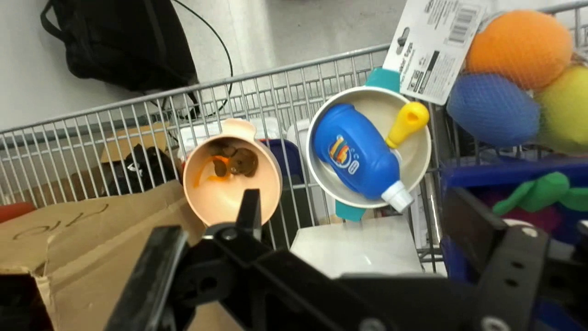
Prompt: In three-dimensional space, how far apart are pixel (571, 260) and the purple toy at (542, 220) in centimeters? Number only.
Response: 18.1

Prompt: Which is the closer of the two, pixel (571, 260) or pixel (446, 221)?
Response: pixel (571, 260)

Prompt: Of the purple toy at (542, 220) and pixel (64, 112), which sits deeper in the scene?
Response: pixel (64, 112)

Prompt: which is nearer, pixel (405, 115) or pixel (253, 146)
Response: pixel (405, 115)

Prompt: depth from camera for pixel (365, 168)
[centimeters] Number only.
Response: 33.2

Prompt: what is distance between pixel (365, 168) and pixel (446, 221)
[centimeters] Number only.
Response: 17.5

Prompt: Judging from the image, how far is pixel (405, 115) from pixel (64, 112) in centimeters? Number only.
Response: 86.4

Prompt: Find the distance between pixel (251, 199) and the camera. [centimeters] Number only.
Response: 14.3

